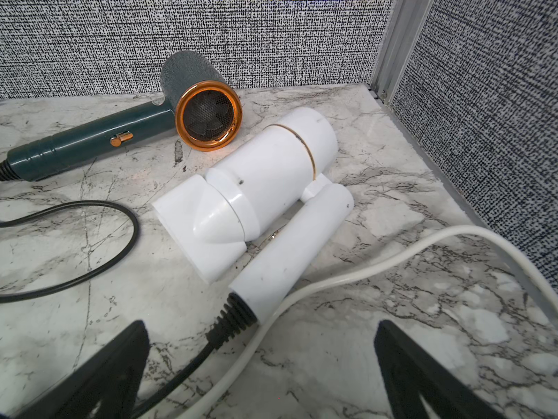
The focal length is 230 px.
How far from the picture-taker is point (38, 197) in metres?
0.224

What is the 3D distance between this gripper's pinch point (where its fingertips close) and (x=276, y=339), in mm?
66

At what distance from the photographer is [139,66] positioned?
33.5cm

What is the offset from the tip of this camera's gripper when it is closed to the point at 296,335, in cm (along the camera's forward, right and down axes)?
(6.0, 1.7, 2.9)

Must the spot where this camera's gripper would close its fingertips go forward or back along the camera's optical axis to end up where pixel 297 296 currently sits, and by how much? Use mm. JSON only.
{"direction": "forward", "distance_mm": 64}

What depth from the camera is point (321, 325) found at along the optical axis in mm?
161

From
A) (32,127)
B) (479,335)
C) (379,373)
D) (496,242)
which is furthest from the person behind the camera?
(32,127)

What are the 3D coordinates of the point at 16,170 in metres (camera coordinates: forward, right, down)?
(0.211, -0.257, -0.035)

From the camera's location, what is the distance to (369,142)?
0.984 ft

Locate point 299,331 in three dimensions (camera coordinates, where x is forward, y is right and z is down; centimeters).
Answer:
(15.8, 1.3, 7.5)

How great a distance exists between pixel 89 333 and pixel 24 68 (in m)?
0.406

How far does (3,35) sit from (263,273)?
47.5cm

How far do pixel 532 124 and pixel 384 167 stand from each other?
0.146 m

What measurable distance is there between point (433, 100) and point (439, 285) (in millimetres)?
303

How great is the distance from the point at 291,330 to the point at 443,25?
1.402ft

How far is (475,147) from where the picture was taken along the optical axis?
1.026 feet

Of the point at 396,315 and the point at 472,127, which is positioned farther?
the point at 472,127

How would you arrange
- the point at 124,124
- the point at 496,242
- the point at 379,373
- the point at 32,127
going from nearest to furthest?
the point at 379,373 → the point at 496,242 → the point at 124,124 → the point at 32,127

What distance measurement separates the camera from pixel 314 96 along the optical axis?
0.377 m

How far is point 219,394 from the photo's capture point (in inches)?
5.33

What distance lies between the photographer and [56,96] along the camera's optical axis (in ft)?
1.144

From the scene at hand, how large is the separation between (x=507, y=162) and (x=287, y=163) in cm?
26.7

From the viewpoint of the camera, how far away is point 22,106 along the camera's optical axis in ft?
1.080

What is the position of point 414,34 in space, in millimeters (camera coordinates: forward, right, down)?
(348, 195, -237)

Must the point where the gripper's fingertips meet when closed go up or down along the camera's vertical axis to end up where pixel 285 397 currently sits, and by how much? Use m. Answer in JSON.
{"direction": "down", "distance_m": 0.053}

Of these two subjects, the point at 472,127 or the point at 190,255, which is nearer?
the point at 190,255

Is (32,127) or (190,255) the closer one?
(190,255)
